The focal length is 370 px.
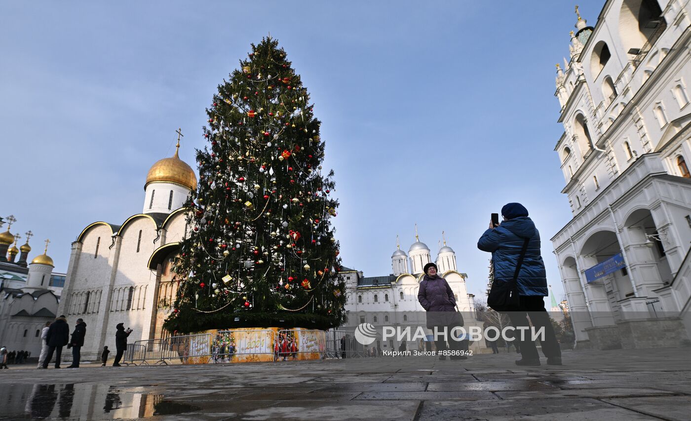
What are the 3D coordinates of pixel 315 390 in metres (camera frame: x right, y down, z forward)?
(-0.19, 1.15, 2.33)

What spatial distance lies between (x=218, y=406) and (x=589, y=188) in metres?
25.4

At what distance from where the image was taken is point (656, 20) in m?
17.1

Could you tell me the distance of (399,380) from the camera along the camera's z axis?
2836 mm

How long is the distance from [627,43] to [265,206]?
18.6 m

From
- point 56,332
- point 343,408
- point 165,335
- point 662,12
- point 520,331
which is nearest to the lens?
point 343,408

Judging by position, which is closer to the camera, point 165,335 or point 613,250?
point 613,250

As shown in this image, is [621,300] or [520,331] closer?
[520,331]

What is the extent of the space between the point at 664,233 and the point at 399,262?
174 feet

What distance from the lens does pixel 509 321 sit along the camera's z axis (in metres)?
5.19

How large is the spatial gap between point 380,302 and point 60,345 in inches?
1818

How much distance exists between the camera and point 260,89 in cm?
1466

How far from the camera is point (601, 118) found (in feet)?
64.8

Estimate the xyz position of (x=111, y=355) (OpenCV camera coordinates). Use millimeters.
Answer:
(-16579, 10272, 25922)

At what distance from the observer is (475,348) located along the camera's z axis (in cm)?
4666

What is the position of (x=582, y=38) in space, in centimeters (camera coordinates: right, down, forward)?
(1483, -1077, 2295)

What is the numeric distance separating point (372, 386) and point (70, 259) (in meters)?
37.8

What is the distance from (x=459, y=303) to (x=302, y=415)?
54.5 meters

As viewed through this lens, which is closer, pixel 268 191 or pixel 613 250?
pixel 268 191

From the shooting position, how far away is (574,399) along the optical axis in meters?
1.57

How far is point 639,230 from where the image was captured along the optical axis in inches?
562

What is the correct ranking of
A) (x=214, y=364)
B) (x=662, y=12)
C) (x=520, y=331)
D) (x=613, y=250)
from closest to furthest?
1. (x=520, y=331)
2. (x=214, y=364)
3. (x=662, y=12)
4. (x=613, y=250)

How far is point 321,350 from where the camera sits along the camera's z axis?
39.6 ft
